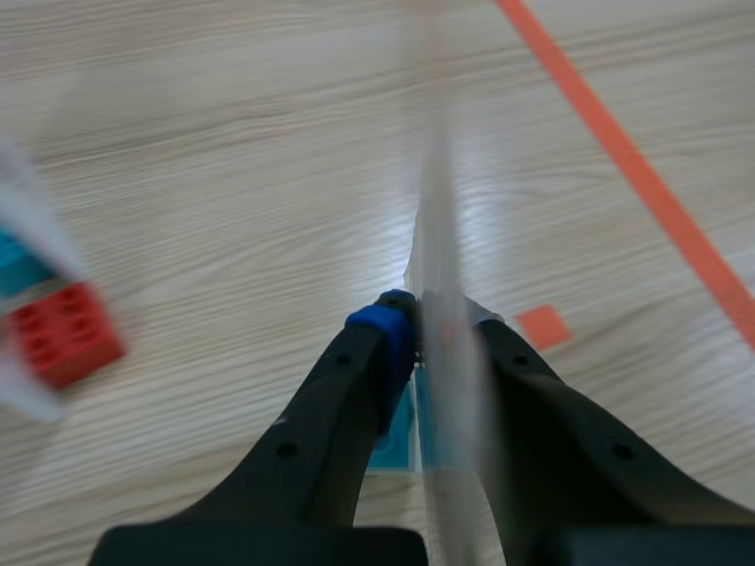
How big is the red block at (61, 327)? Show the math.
True size ≈ 3.6 cm
Edges: (46, 297), (85, 375)
Apparent size = √((85 - 46)² + (375 - 297)²) = 87 px
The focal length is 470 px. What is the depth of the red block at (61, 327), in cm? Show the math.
Distance = focal length · true size / apparent size = 470 · 3.6 / 87 = 19.4 cm
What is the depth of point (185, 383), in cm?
20.2
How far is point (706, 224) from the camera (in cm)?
25.3
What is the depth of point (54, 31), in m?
0.305
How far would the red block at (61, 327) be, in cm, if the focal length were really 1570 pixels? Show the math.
Distance = focal length · true size / apparent size = 1570 · 3.6 / 87 = 65.0 cm
